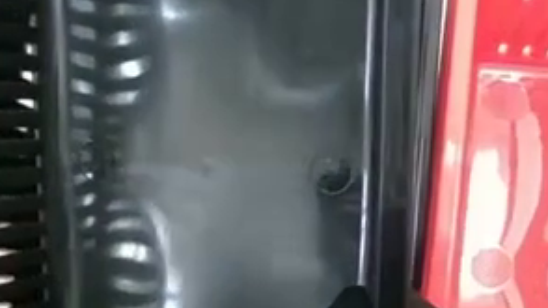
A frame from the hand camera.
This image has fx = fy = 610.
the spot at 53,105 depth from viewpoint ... 8.3 inches
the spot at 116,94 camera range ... 8.2 inches
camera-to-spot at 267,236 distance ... 7.5 inches
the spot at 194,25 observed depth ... 7.9 inches
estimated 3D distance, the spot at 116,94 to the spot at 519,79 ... 8.8 inches
